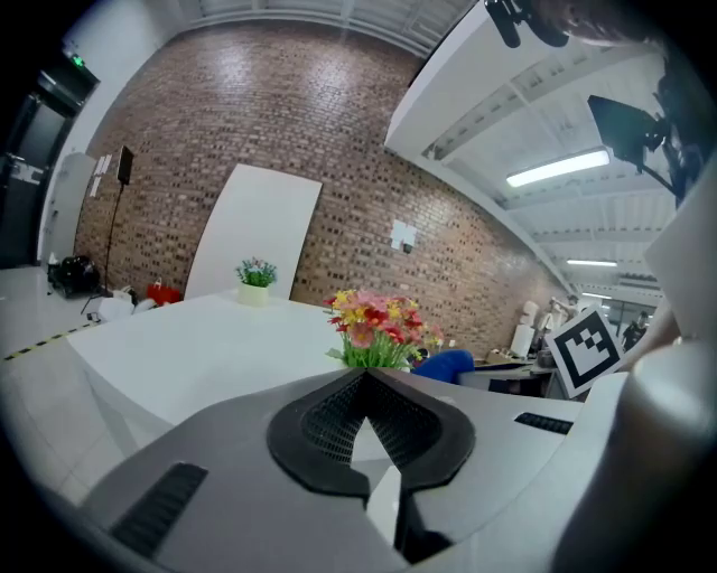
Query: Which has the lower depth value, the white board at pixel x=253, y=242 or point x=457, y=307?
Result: the white board at pixel x=253, y=242
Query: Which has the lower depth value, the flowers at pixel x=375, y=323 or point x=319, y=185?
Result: the flowers at pixel x=375, y=323
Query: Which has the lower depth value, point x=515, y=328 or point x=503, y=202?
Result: point x=503, y=202
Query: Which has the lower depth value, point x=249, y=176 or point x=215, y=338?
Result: point x=215, y=338
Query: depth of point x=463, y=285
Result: 2.17 meters
